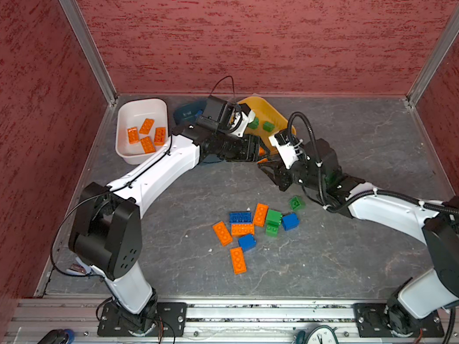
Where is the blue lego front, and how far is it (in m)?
(248, 242), 0.878 m
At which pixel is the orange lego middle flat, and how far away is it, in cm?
(238, 229), 88.5 cm
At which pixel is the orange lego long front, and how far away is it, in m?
(237, 258), 0.847 m
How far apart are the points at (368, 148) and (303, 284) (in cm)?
50.6
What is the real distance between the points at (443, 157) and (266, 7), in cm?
79.0
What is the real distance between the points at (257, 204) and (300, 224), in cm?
13.8
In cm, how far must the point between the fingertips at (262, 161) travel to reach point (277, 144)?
11.2
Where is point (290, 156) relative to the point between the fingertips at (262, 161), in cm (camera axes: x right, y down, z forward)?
6.4, -2.3, -9.1
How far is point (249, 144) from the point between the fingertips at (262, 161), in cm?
12.3
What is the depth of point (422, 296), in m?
0.593
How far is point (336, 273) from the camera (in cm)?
83.2
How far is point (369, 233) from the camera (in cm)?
90.2
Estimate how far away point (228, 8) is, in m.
0.972
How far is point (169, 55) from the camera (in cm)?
112.8
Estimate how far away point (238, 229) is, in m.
0.885
